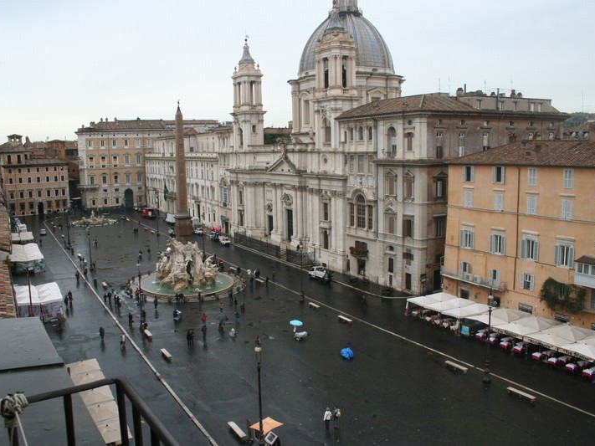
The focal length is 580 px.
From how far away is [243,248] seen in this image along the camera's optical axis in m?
64.3

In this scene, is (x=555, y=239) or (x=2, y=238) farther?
(x=555, y=239)

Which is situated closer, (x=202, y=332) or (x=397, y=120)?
(x=202, y=332)

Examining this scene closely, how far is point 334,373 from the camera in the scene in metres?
28.9

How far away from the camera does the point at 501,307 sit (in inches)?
1438

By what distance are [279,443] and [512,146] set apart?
25.2m

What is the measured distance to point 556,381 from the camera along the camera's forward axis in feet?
90.6

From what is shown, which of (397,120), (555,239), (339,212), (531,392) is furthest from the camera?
(339,212)

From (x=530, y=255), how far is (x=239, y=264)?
28.7m

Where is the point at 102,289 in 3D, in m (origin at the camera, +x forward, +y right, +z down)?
(45.96, -15.51, 5.32)

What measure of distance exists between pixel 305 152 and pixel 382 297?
1968cm

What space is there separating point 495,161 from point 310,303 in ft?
51.3

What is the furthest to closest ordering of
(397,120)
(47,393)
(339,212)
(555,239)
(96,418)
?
1. (339,212)
2. (397,120)
3. (555,239)
4. (96,418)
5. (47,393)

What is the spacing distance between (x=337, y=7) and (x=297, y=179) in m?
22.1

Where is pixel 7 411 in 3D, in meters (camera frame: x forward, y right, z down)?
(3.45, -1.73, 1.13)

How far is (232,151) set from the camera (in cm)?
7080

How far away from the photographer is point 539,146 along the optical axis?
3548 cm

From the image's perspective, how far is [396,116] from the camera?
43.3 meters

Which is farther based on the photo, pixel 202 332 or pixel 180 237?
pixel 180 237

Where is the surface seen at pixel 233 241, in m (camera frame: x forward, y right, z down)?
(68.43, -7.50, 2.17)

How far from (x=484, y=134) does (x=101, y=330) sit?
3099 centimetres

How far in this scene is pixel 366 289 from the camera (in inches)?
1791

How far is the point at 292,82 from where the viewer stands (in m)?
68.6
